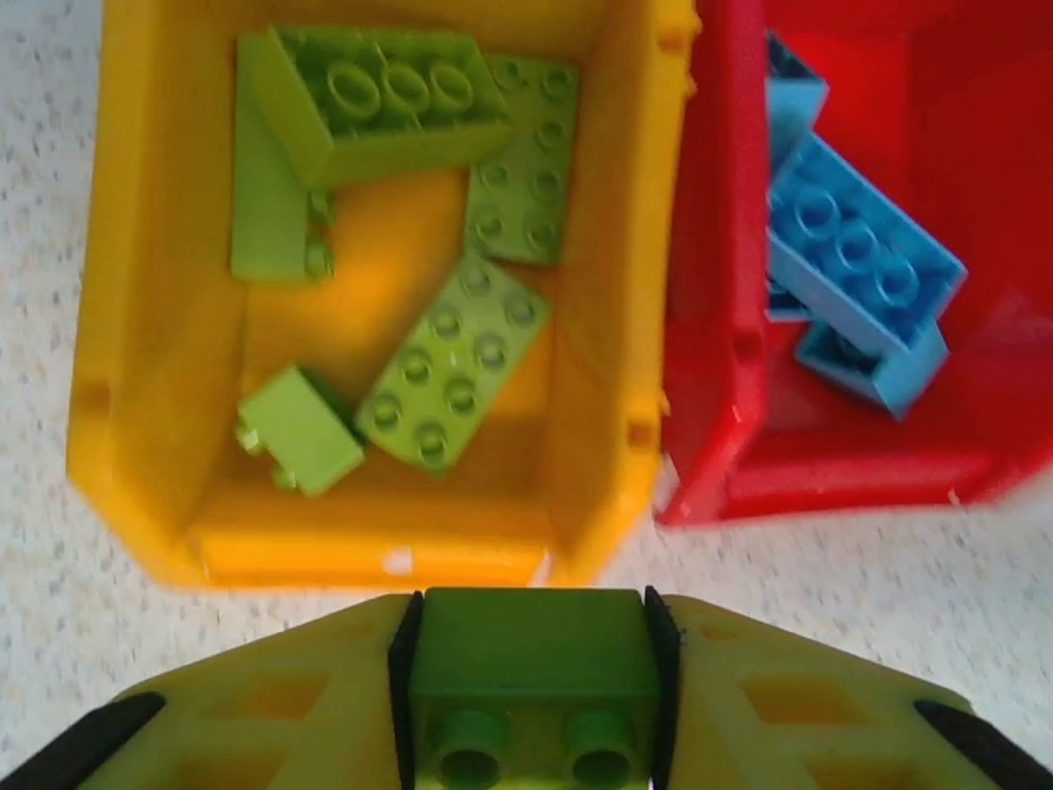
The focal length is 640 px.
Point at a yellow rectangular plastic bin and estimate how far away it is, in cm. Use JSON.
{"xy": [148, 412], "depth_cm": 13.7}
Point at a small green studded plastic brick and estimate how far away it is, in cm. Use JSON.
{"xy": [527, 675], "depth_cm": 7.9}
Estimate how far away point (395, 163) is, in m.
0.17
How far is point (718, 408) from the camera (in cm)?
15.2
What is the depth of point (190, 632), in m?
0.20
